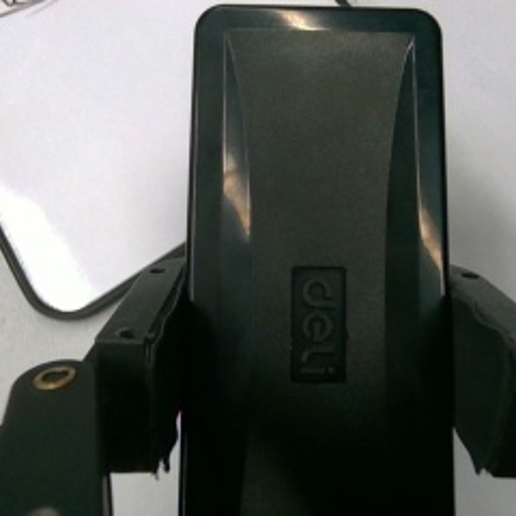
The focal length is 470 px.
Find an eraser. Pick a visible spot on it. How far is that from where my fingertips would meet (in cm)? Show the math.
Where the fingertips would meet: pixel (296, 285), depth ~ 11.2 cm
Eraser: pixel (319, 269), depth ~ 7.6 cm
Ahead = object depth - fingertip depth = 7.6 - 11.2 = -3.6 cm
Right of the fingertips ~ 0.1 cm
Down from the fingertips ~ -0.5 cm
Distance = sqrt(ahead**2 + right**2 + down**2) = sqrt((-3.6)**2 + 0.1**2 + (-0.5)**2) = 3.6 cm
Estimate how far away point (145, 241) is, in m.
0.17
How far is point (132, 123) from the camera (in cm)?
17.9
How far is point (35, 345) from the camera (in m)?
0.16
